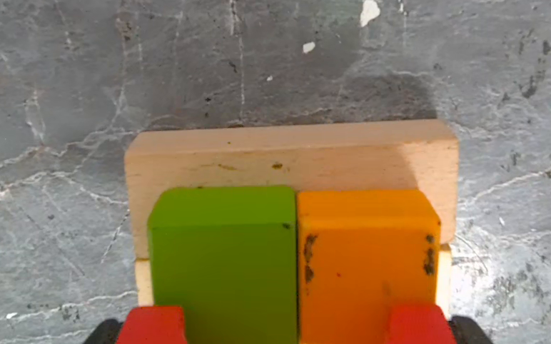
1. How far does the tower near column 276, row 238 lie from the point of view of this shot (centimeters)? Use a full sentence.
The tower near column 276, row 238 sits 9.9 centimeters from the camera.
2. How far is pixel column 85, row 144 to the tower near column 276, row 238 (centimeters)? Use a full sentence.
The real-world distance between pixel column 85, row 144 and the tower near column 276, row 238 is approximately 5.7 centimeters.
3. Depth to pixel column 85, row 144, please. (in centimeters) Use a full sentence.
Pixel column 85, row 144 lies at roughly 12.3 centimeters from the camera.
